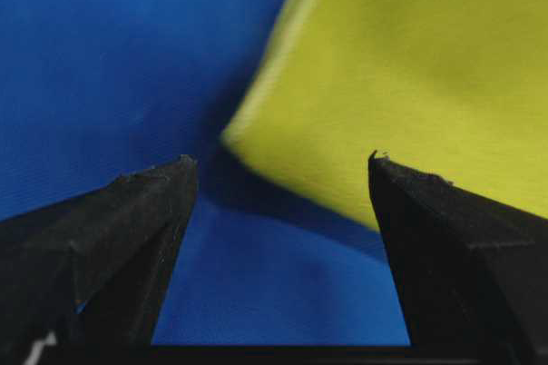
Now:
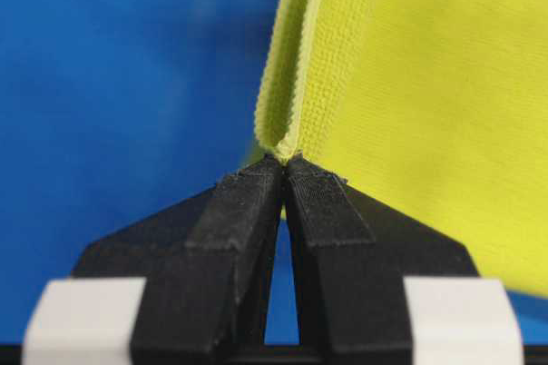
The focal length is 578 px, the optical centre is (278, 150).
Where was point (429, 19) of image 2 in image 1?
out of view
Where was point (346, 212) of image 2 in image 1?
on the gripper
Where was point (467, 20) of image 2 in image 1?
out of view
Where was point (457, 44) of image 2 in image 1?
out of view
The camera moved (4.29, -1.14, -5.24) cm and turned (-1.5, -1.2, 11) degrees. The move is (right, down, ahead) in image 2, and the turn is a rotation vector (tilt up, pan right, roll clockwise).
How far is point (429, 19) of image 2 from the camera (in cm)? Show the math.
Match in image 1: out of view, so can't triangulate
Depth ≈ 19.9 cm
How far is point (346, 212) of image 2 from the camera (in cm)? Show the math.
Match in image 1: it moves with the camera, so can't triangulate
Depth ≈ 9.7 cm
